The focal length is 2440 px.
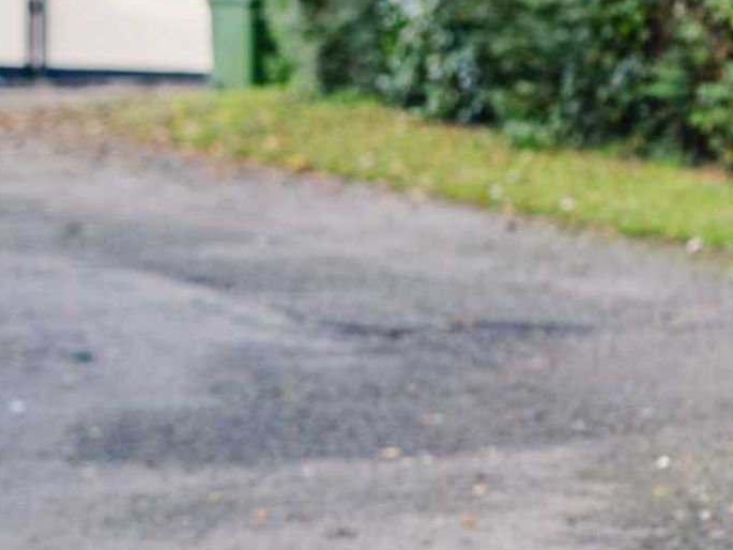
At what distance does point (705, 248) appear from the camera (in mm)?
14919

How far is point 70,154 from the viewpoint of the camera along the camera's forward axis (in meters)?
20.3

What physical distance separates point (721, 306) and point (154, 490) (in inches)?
183

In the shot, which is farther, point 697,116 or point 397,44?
point 397,44

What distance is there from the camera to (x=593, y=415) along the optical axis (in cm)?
1031

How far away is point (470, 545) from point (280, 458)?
1812 mm

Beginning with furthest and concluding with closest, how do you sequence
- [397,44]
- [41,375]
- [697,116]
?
[397,44] → [697,116] → [41,375]

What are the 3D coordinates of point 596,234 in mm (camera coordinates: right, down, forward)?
(1483, -260, 15704)

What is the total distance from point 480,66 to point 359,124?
1368 mm

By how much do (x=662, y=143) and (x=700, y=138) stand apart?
1.00 ft

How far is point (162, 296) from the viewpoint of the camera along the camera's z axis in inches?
538

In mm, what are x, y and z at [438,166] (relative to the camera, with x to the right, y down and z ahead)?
(556, -841, 18936)

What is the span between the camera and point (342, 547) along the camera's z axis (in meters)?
8.11

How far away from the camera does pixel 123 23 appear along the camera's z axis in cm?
3457

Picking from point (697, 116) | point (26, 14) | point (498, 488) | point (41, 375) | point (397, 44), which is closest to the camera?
point (498, 488)

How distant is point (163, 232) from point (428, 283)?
2652mm

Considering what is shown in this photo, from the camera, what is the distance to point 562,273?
1430 cm

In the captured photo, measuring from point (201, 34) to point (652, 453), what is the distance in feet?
86.2

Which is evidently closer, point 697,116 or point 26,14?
point 697,116

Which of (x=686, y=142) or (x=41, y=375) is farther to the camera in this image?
(x=686, y=142)

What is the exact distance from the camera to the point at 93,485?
929 centimetres

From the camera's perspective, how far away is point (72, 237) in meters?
15.9

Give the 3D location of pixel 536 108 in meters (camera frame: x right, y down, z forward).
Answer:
(1.39, -1.36, 19.88)
